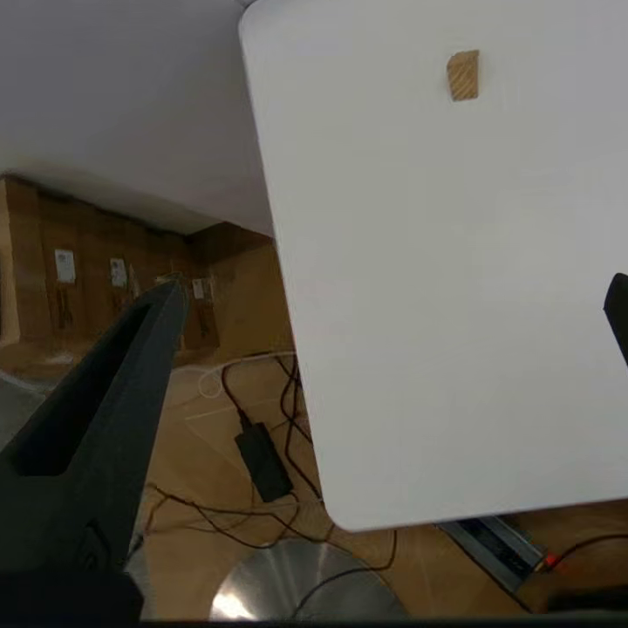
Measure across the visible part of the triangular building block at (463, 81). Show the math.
Physical size: about 4.5 cm
Edges: (462, 51), (464, 101)
Size in the image = sqrt((464 - 462)^2 + (101 - 51)^2) = 50 px
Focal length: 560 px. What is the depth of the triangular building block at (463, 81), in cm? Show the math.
Depth = focal length * physical size / size in the image = 560 * 4.5 / 50 = 50.4 cm
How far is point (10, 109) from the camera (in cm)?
74.0
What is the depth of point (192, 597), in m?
1.527
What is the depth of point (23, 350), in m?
0.997
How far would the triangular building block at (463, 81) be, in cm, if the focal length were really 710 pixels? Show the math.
Depth = focal length * physical size / size in the image = 710 * 4.5 / 50 = 63.9 cm
